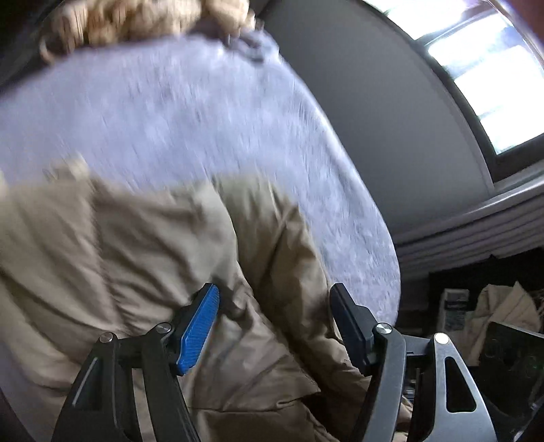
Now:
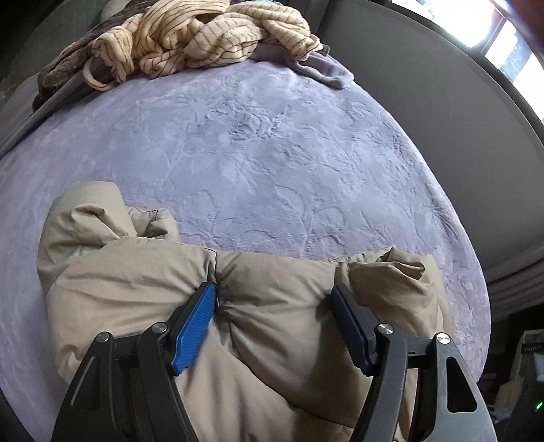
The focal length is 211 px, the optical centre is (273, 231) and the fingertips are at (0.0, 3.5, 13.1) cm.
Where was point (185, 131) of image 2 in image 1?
[119, 99]
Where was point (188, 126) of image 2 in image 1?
[122, 94]
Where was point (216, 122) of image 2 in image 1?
[145, 91]
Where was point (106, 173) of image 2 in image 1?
[55, 141]
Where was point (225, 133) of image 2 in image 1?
[151, 101]
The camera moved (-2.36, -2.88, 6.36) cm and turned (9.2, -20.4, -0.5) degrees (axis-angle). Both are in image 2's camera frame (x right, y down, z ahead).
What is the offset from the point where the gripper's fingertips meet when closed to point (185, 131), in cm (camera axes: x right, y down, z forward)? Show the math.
In image 1: (119, 99)
Lens distortion: too large to triangulate
Depth by eye: about 24.0 cm
Right of the camera: about -11.7 cm
Down from the camera: about -13.3 cm
Offset = (right, down, depth) - fingertips = (-11.7, -13.3, 24.0) - (0.0, 3.5, 13.1) = (-11.7, -16.8, 10.9) cm
Between the fingers? no
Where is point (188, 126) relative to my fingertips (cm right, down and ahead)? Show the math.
In image 1: (122, 94)
Lens distortion: too large to triangulate
Depth by eye: about 24.5 cm
Right of the camera: about -11.6 cm
Down from the camera: about -14.4 cm
Offset = (right, down, depth) - fingertips = (-11.6, -14.4, 24.5) - (0.0, 3.5, 13.1) = (-11.6, -17.9, 11.4) cm
Between the fingers? no
